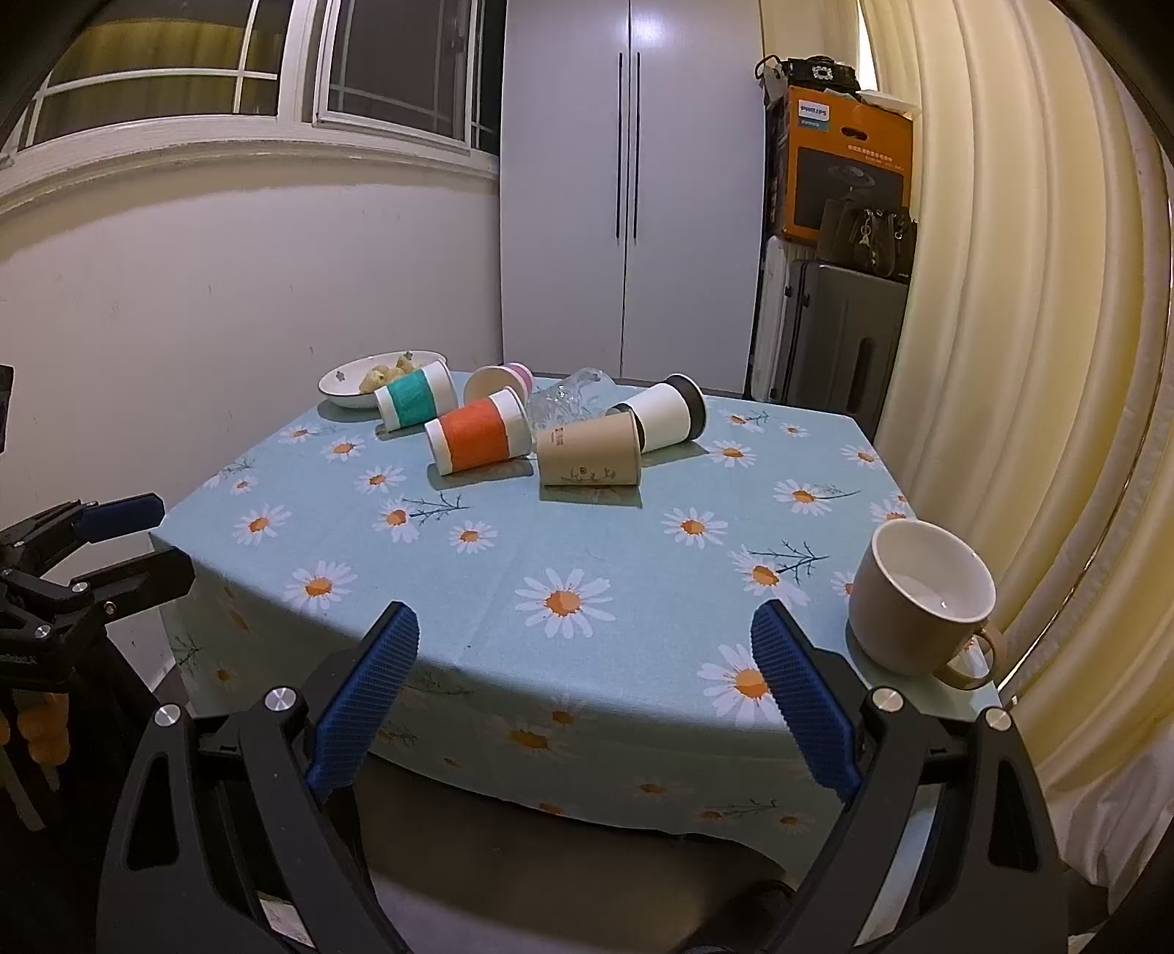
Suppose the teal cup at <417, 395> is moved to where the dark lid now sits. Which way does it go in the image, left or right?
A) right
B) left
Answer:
A) right
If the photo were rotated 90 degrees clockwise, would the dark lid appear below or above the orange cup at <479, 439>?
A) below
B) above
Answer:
A) below
